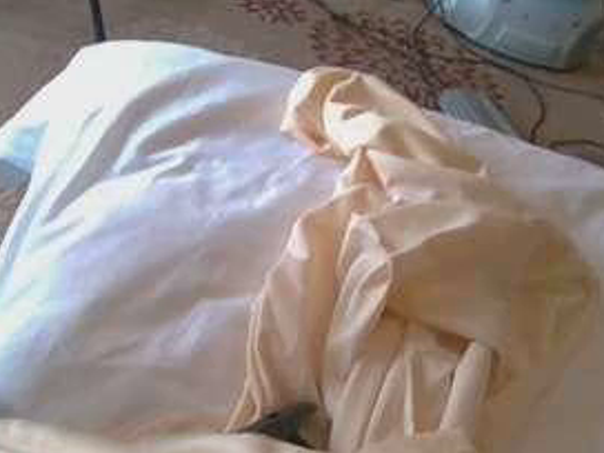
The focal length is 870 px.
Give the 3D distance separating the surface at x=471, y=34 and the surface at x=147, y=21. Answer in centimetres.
104.8 centimetres
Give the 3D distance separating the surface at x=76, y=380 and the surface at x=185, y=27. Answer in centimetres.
182.2 centimetres
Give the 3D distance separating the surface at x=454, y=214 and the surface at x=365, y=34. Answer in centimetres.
198.7 centimetres
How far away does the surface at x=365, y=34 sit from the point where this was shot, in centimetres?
258.5 centimetres
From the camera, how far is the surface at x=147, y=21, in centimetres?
224.0 centimetres
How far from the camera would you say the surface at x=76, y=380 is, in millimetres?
557 millimetres
